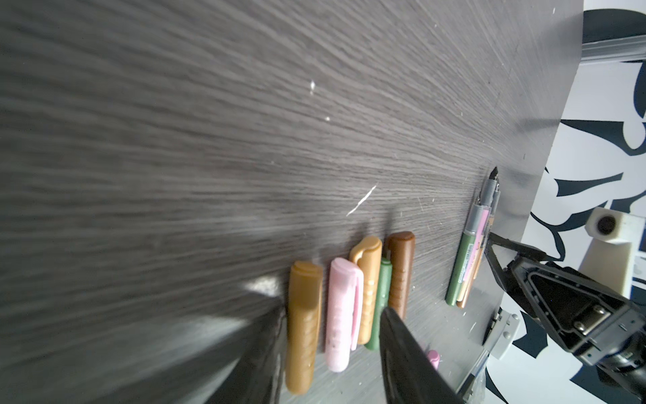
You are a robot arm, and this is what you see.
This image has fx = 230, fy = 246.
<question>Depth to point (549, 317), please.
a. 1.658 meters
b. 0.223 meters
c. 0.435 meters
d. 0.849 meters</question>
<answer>b.</answer>
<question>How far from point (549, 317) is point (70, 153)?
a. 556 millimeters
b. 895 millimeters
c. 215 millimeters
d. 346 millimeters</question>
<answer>d.</answer>
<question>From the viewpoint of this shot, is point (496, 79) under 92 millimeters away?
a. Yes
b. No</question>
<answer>b.</answer>
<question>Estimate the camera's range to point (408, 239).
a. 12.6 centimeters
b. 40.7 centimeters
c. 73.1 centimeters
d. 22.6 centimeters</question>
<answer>a.</answer>
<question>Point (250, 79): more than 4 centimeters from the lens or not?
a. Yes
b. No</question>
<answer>a.</answer>
